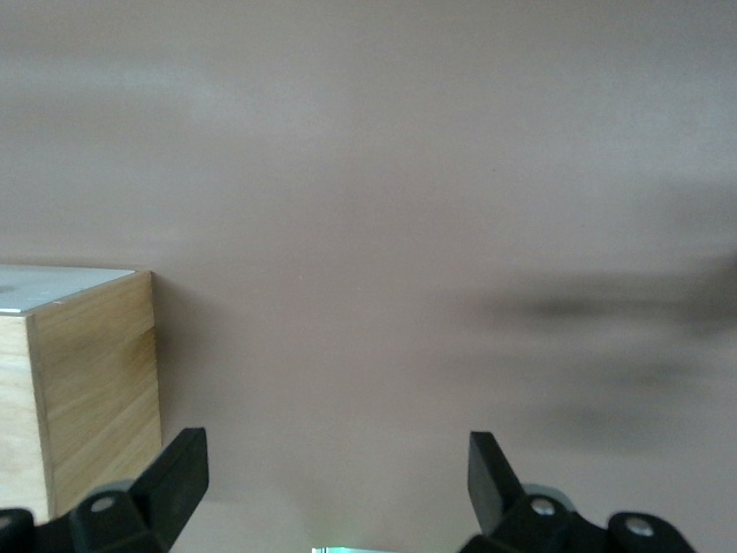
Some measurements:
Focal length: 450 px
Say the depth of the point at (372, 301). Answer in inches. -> 22 in or so.
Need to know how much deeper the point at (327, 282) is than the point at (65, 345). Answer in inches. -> My estimate is 5 in.
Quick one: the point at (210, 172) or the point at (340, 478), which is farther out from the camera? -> The more distant is the point at (340, 478).
